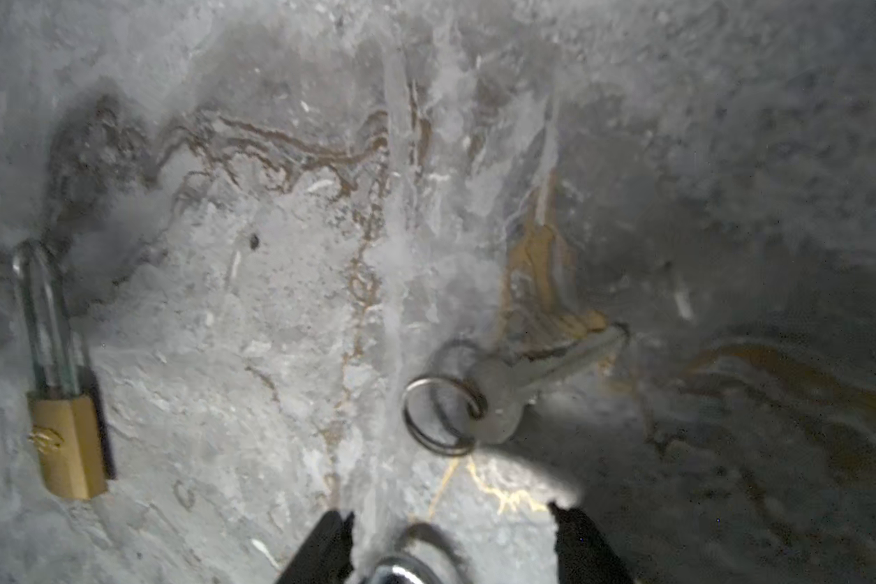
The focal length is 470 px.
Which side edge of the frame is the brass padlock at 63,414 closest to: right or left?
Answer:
Left
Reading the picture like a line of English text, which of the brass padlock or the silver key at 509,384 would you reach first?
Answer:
The brass padlock
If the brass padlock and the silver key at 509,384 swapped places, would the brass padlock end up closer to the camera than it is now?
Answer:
Yes
